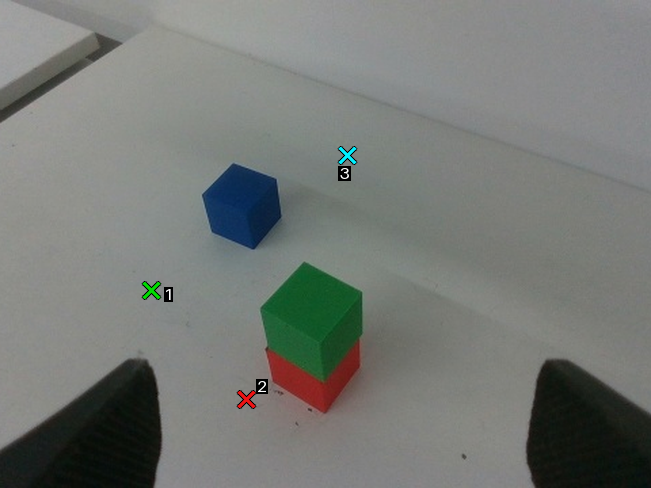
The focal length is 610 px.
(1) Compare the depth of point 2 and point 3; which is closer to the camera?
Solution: point 2
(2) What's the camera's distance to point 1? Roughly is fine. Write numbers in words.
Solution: fifty-four centimetres
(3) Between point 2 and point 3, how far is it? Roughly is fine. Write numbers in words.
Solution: twenty-nine centimetres
